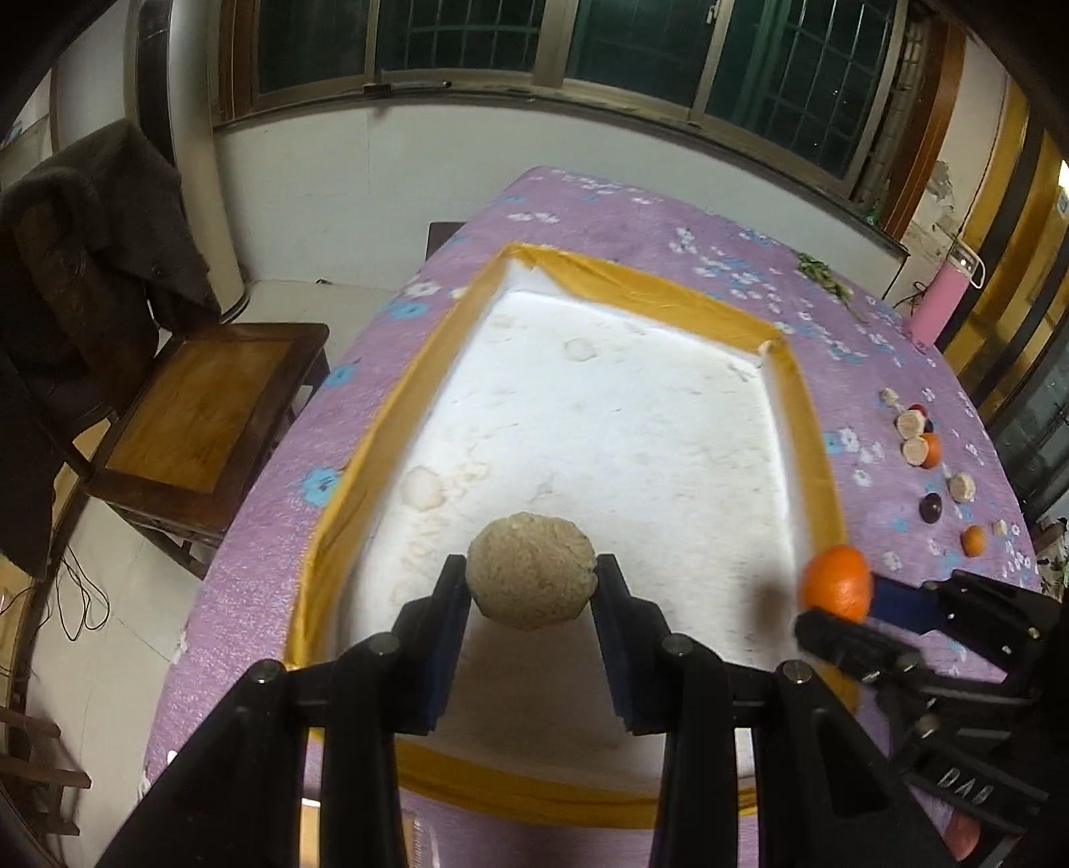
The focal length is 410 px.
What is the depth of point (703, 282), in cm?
37.6
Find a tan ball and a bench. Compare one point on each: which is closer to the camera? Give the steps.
Tan ball: pixel (532, 569), depth ≈ 10.0 cm
Bench: pixel (602, 214), depth ≈ 43.3 cm
Depths: 10.0 < 43.3
Answer: tan ball
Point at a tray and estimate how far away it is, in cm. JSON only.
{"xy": [375, 435], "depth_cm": 15.5}
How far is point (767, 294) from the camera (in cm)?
40.0
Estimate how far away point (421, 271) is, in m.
0.301
